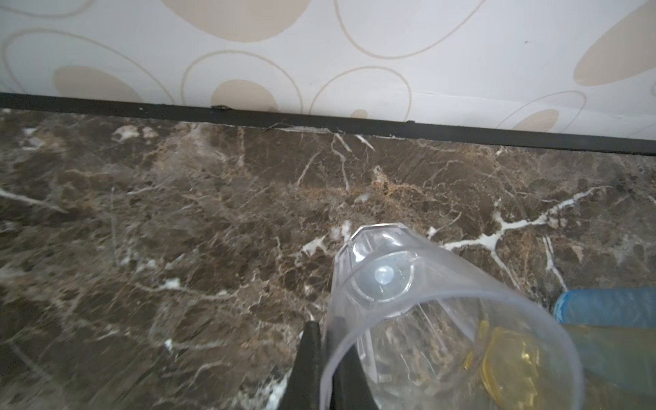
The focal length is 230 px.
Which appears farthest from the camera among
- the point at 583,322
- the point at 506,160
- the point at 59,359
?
the point at 506,160

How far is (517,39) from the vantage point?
0.18 meters

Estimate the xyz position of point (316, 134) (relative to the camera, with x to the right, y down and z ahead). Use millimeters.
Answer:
(-8, -58, 202)

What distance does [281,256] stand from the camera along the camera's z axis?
0.554 feet

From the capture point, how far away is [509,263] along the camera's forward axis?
207 millimetres

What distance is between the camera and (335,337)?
8.4 centimetres

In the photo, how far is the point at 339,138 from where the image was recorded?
205 mm

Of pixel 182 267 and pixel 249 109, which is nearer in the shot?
pixel 182 267

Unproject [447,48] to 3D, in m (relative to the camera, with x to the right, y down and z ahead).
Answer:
(0.097, -0.117, 0.183)

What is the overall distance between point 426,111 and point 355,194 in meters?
0.13

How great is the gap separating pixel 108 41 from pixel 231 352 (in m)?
0.21

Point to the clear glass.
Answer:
[383,277]

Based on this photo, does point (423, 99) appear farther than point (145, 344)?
Yes

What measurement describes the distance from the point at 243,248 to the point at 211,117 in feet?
0.37

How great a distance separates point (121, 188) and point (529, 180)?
36.3 cm

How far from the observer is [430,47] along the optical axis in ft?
0.59

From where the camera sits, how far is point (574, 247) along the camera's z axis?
228 mm

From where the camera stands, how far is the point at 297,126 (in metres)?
0.20
